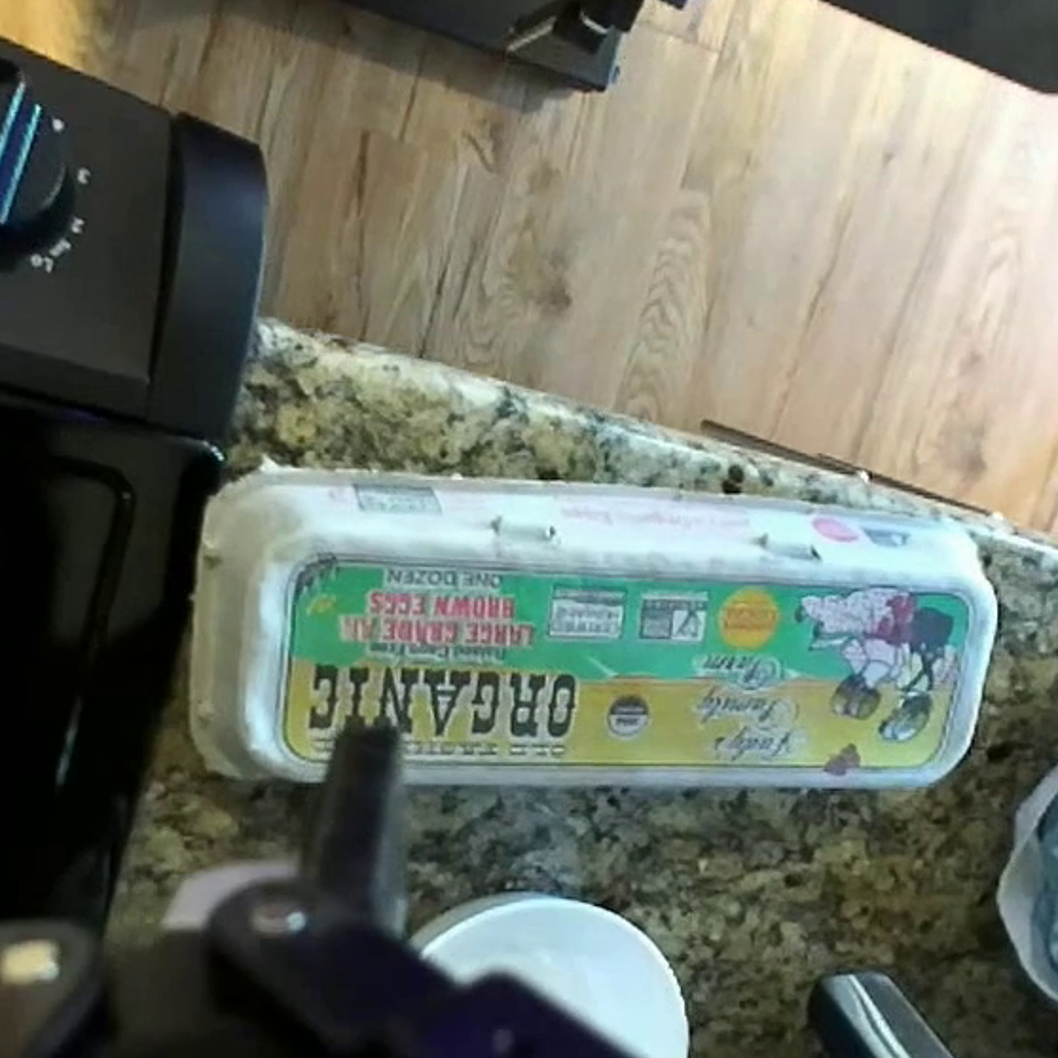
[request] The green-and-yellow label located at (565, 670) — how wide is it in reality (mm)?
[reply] 66 millimetres.
